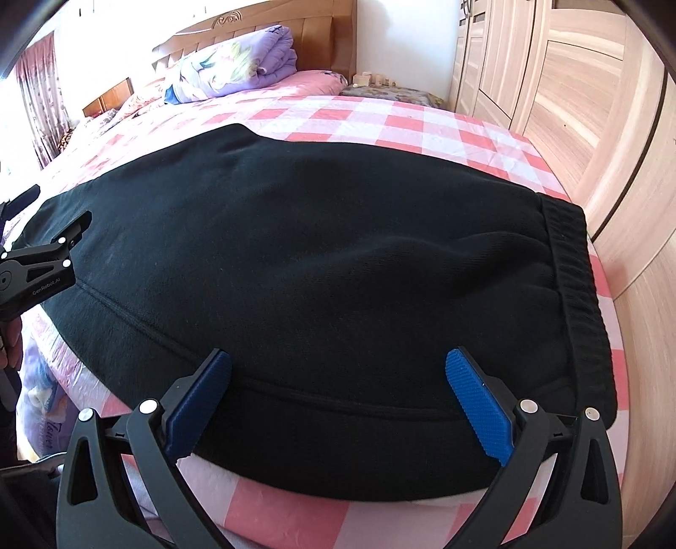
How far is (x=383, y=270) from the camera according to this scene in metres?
0.135

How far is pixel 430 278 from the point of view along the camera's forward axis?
132 mm

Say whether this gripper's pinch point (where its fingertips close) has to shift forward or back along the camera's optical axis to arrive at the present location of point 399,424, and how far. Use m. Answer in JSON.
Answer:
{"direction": "back", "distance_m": 0.033}

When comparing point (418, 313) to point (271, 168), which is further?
point (271, 168)

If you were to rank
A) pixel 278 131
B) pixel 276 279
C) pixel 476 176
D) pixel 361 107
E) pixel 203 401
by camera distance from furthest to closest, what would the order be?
pixel 361 107 → pixel 278 131 → pixel 476 176 → pixel 276 279 → pixel 203 401

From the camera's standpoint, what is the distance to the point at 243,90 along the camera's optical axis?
94.7cm

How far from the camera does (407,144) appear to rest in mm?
286

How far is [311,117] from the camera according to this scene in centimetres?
34.7

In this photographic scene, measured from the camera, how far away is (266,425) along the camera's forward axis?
99mm

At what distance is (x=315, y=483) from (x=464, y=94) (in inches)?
52.05

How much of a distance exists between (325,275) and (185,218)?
145 millimetres

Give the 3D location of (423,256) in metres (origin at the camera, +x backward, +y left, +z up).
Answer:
(-0.136, -0.045, 0.012)

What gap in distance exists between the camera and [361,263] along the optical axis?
5.44 inches

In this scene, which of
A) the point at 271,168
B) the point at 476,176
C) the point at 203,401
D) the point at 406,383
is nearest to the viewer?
the point at 203,401

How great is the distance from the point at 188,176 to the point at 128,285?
14.1 centimetres

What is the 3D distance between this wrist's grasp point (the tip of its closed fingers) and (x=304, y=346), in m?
0.020

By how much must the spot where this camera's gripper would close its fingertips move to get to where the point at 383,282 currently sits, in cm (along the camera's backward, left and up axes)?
(-0.4, -2.1, 3.5)

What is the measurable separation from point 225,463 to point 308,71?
1.732 metres

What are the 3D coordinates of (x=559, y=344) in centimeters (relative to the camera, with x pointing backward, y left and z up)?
(-9.7, -11.6, -3.4)

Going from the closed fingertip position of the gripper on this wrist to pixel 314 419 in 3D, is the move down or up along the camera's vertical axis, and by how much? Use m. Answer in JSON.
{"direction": "down", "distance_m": 0.024}

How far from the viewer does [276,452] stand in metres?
0.093

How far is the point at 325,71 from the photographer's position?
1.186 m

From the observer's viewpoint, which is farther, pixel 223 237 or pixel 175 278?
pixel 223 237

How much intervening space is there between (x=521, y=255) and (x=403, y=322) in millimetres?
85

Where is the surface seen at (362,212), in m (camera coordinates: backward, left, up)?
(-0.175, -0.016, 0.046)

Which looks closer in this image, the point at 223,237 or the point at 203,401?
the point at 203,401

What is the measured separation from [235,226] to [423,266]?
13.4 cm
